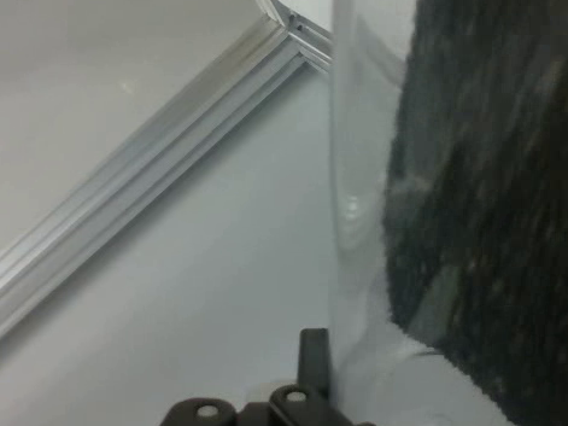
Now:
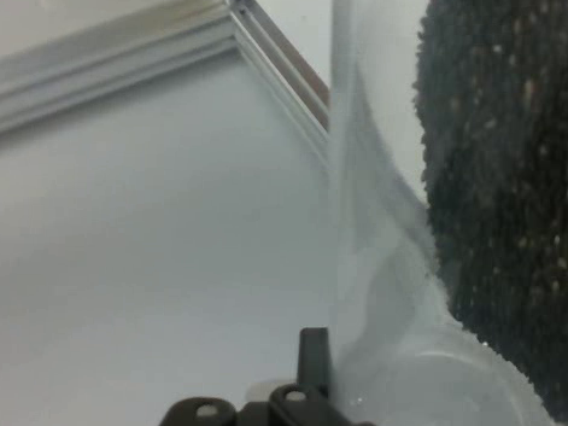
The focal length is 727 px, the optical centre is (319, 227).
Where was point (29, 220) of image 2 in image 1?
[182, 289]
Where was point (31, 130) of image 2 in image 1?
[157, 208]
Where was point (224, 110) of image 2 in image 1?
[315, 125]
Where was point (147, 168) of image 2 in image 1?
[265, 206]
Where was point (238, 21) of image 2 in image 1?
[297, 37]
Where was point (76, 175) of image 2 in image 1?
[207, 235]
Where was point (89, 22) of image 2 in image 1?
[171, 91]
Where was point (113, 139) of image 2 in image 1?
[227, 190]
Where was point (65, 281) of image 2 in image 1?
[231, 334]
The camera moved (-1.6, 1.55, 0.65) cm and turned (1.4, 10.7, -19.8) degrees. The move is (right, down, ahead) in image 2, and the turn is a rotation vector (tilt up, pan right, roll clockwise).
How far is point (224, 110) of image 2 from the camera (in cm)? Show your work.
Match in image 1: (315, 125)
Lens distortion: small
Without the rotation = (315, 125) rotated by (-1.4, -10.7, 19.8) degrees = (213, 123)
Disparity in y = 123 − 110 = 13 px
Pixels from centre = 123 − 227 = -104 px
Depth = (focal length × move down − pixels from centre × move ahead) ÷ disparity = (727 × 1.55 − (-104) × 0.65) ÷ 13 = (1126.85 − (-67.6)) ÷ 13 = 1194.45 ÷ 13 = 91.9 cm
